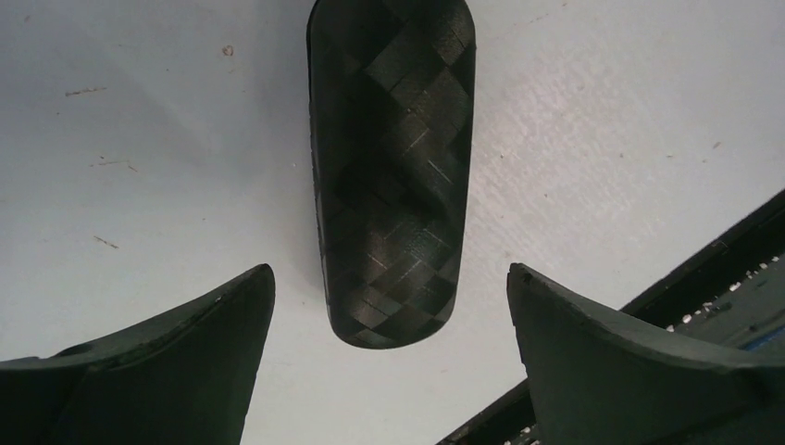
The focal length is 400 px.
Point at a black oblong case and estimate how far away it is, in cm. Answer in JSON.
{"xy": [391, 46], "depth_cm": 12.7}
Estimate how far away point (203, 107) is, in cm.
16.1
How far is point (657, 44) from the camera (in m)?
0.174
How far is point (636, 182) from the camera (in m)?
0.205
